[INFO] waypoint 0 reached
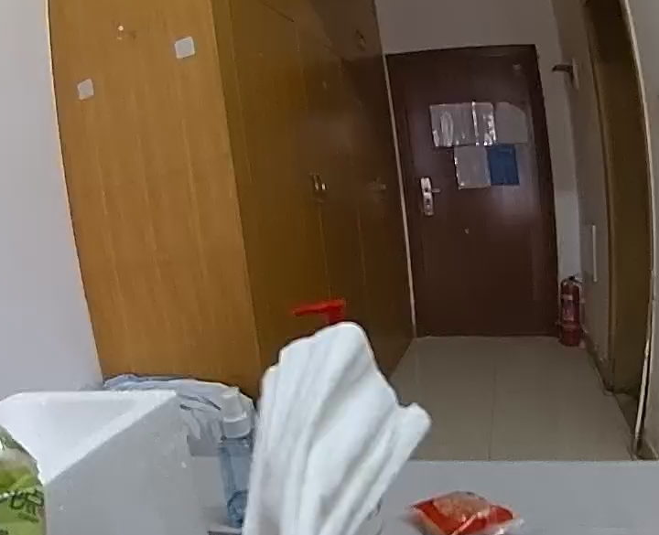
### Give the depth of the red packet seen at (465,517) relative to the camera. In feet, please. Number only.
1.3

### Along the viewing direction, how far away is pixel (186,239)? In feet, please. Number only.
5.1

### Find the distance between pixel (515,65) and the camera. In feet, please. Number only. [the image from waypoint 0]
11.7

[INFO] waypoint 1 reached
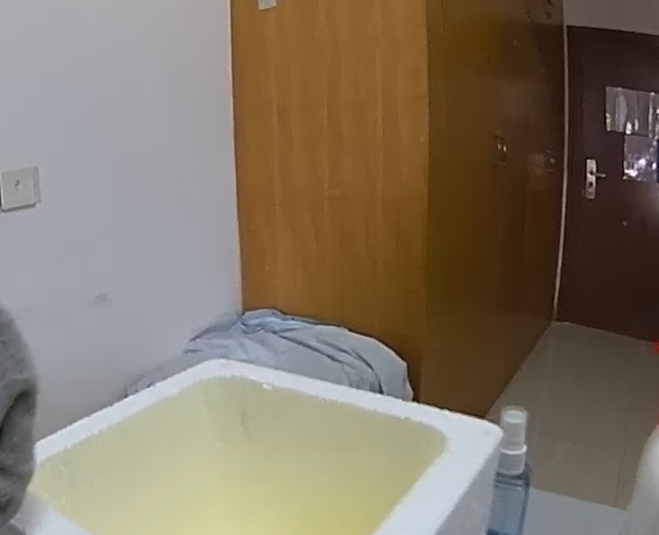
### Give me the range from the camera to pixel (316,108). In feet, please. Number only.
4.9

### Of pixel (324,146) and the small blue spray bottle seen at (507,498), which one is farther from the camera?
pixel (324,146)

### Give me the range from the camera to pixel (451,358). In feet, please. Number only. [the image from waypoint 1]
5.5

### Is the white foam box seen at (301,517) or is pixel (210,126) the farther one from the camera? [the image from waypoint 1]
pixel (210,126)

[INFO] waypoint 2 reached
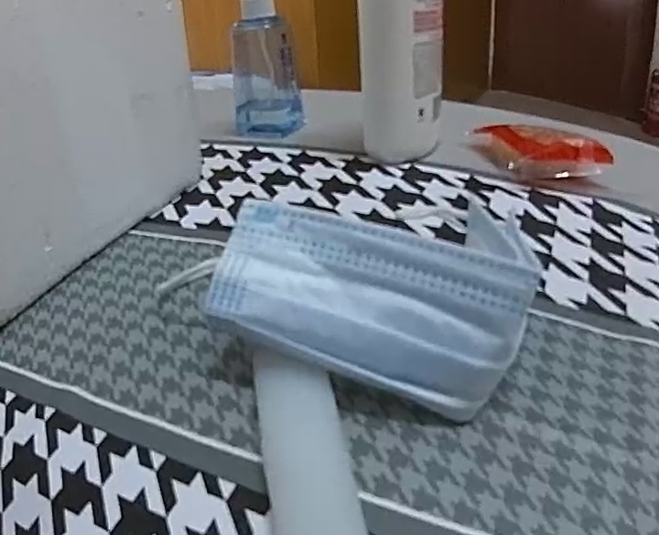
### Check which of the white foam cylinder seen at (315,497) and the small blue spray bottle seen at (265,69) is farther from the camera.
small blue spray bottle

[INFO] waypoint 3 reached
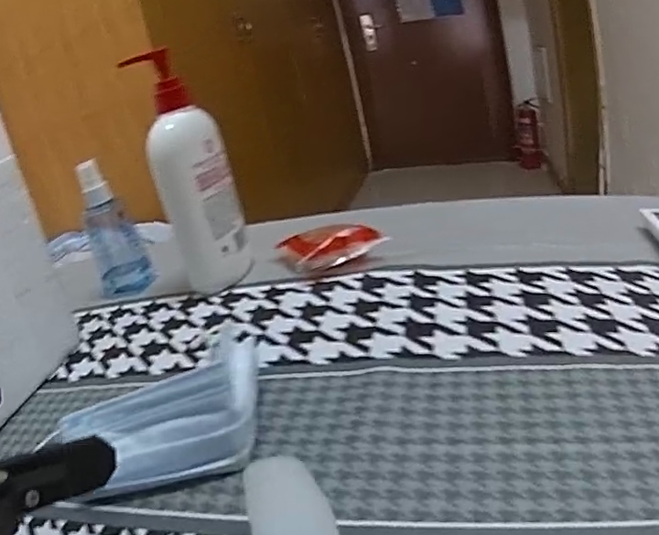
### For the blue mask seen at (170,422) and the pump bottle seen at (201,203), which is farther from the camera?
pump bottle

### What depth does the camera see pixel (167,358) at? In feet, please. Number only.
1.2

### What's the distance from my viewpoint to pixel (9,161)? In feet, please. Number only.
1.2

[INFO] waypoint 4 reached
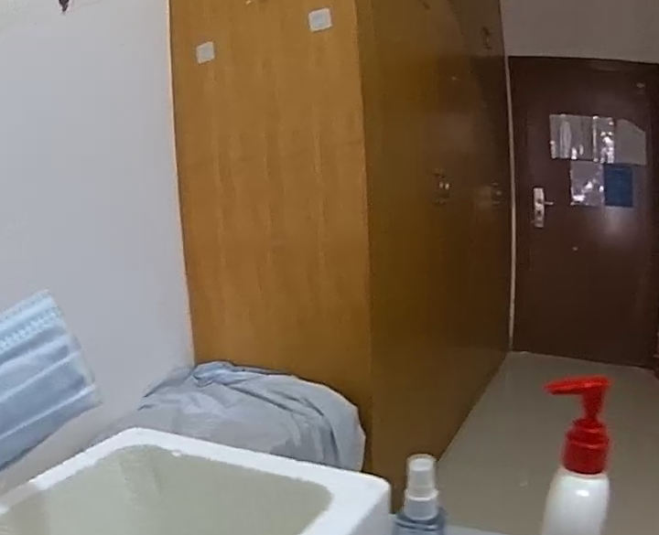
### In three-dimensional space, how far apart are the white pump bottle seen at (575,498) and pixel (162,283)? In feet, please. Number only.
4.8

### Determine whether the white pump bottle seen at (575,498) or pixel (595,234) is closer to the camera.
white pump bottle seen at (575,498)

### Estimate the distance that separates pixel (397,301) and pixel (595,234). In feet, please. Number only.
7.9

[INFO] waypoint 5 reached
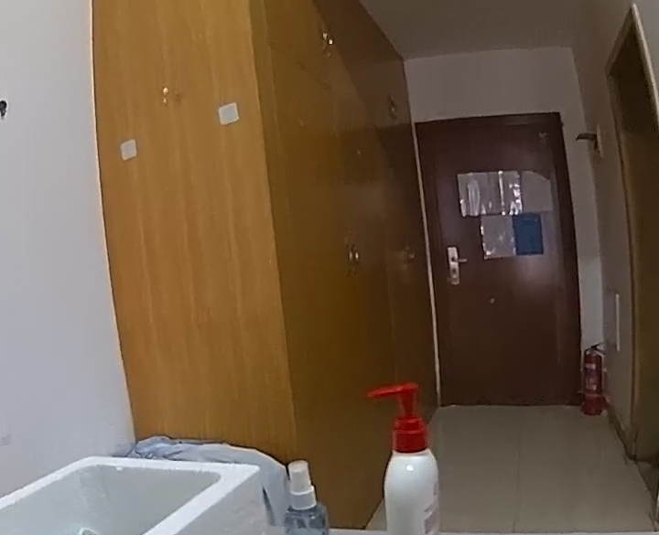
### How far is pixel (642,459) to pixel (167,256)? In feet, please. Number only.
8.0

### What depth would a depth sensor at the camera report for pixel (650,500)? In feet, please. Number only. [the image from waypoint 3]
0.6

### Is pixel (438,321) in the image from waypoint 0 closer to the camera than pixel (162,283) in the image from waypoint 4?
no

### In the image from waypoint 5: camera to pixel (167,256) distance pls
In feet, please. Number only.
5.5

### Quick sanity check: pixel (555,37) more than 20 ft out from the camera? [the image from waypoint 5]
no

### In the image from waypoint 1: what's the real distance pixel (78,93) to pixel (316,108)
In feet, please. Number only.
2.0

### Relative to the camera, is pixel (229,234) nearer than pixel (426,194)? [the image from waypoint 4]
yes

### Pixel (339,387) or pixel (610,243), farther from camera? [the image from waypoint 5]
pixel (610,243)

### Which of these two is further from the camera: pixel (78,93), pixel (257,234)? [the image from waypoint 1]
pixel (257,234)

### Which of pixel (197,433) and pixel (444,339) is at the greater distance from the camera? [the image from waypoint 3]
pixel (444,339)

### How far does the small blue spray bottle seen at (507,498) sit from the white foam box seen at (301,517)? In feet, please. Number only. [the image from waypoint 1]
0.5

